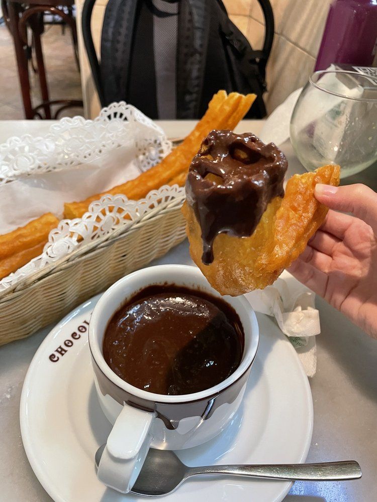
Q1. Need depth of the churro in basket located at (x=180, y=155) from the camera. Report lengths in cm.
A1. 46.7 cm.

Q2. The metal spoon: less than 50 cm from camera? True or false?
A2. True.

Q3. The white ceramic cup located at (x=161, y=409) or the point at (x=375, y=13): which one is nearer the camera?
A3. The white ceramic cup located at (x=161, y=409).

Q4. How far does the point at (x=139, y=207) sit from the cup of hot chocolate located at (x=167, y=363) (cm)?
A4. 12.8 cm.

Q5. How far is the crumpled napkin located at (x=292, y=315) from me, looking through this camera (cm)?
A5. 35.5 cm.

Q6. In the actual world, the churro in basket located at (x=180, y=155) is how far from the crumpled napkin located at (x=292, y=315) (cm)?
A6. 17.6 cm.

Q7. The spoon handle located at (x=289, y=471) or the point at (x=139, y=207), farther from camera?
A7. The point at (x=139, y=207).

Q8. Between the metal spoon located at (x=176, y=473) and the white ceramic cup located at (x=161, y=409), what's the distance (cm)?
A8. 4.2 cm.

